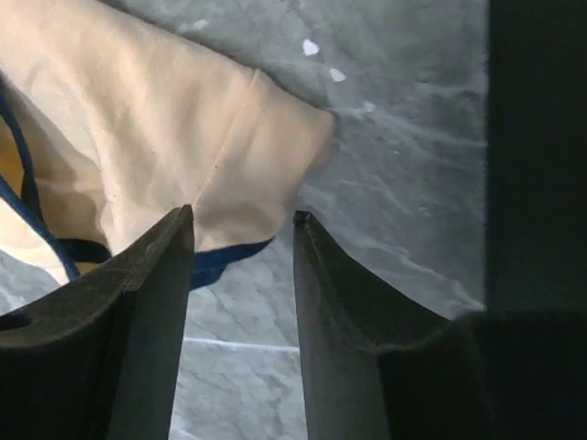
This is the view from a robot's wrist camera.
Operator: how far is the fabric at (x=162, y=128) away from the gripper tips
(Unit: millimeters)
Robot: ~32 millimeters
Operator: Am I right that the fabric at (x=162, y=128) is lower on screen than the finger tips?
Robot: no
